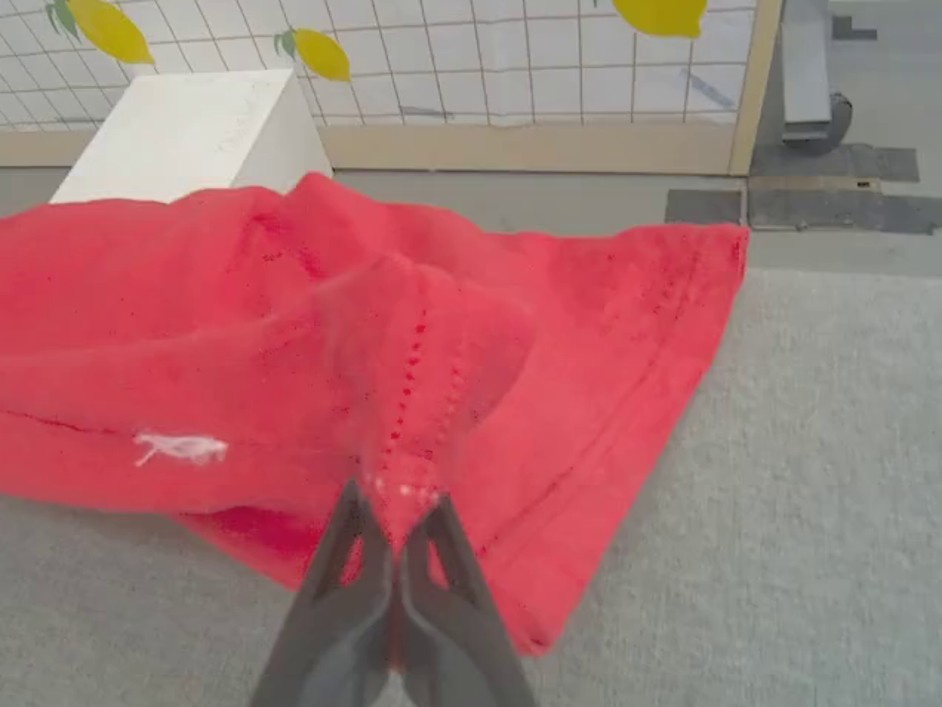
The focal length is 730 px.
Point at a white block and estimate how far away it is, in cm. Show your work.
Location: (206, 131)
Opposite edges: (93, 140), (316, 131)
Span in pixels = sqrt((316 - 93)^2 + (140 - 131)^2) = 223 px
Physical span: about 26.5 cm
Distance = focal length * physical span / span in pixels = 730 * 26.5 / 223 = 86.7 cm
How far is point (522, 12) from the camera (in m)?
0.692
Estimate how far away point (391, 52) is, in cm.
77.4
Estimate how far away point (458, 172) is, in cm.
89.0
